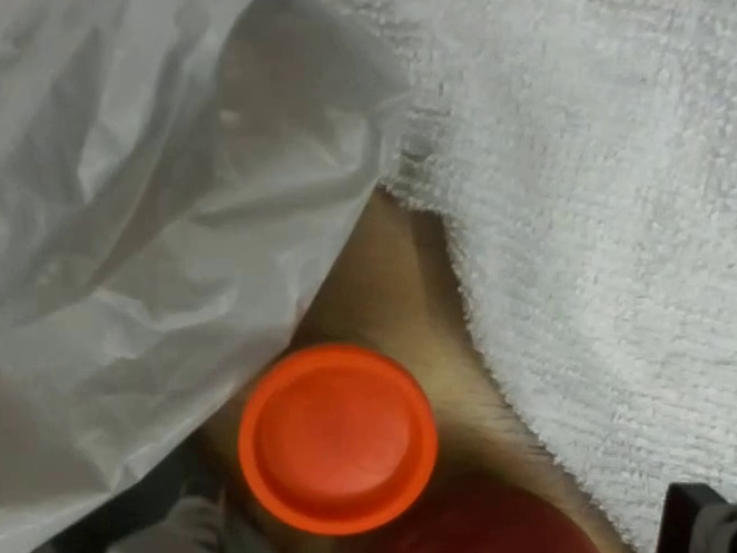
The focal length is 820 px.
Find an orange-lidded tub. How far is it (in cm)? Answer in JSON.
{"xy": [337, 441], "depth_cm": 20.6}
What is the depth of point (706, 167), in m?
0.23
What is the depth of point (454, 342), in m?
0.26
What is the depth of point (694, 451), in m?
0.25
